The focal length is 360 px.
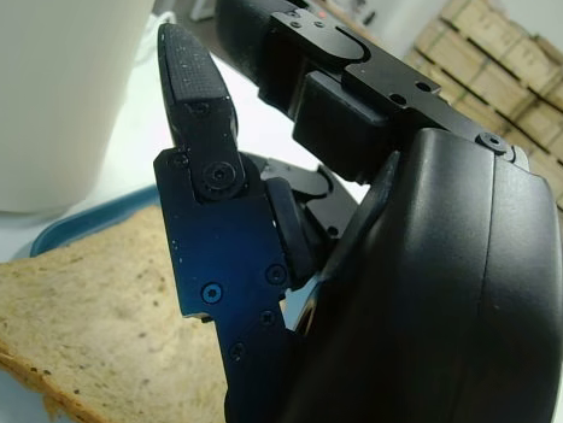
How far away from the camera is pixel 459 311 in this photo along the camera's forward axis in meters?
0.053

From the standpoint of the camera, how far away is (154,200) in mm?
292

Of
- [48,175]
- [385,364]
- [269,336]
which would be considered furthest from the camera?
[48,175]

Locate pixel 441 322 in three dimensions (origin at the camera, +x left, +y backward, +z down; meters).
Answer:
(-0.024, -0.052, 0.017)

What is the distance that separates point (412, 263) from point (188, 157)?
5.1 cm

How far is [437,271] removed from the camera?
55 millimetres

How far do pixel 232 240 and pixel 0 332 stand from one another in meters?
0.148

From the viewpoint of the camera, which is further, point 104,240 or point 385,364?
point 104,240

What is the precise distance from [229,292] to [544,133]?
338.1cm

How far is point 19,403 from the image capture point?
16.6cm

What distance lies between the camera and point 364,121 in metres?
0.087

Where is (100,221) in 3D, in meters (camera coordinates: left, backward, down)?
(0.121, -0.250, 0.006)

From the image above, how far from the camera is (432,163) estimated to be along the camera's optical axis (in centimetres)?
6.7

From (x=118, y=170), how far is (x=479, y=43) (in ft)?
10.560

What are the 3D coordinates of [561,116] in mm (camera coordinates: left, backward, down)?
(-2109, -2595, -719)

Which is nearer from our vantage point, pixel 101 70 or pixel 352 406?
pixel 352 406

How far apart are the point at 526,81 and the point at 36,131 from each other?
11.162 feet

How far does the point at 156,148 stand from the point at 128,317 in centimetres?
18.8

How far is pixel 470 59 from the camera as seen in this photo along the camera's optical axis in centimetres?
275.0

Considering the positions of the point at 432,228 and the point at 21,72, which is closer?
the point at 432,228

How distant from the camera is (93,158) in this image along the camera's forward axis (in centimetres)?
23.1

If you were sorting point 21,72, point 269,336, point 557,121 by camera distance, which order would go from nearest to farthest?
1. point 269,336
2. point 21,72
3. point 557,121

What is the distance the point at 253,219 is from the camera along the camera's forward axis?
0.077m
